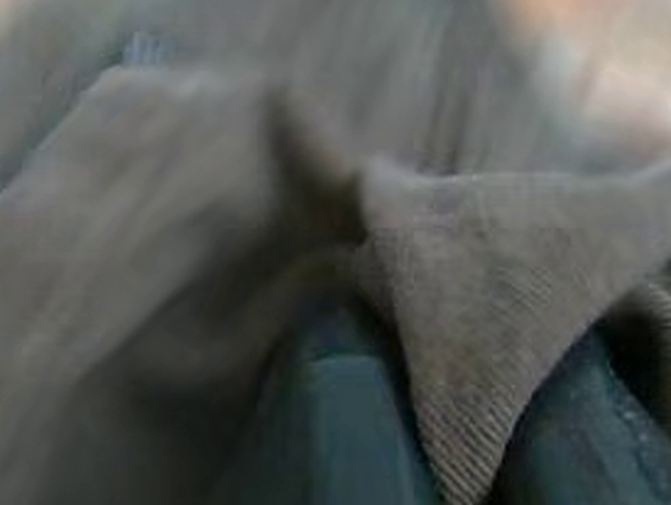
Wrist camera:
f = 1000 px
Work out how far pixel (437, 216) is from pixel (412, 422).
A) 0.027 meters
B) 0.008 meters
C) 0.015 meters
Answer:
A
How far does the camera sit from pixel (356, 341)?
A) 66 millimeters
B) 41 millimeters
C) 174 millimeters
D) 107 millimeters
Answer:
A
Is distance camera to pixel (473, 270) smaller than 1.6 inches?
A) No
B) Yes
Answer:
A
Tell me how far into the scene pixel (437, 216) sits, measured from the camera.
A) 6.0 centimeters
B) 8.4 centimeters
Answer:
B
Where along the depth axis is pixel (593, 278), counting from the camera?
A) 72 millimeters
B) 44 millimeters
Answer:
A
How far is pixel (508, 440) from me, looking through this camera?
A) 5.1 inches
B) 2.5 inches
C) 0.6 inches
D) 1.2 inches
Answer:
B
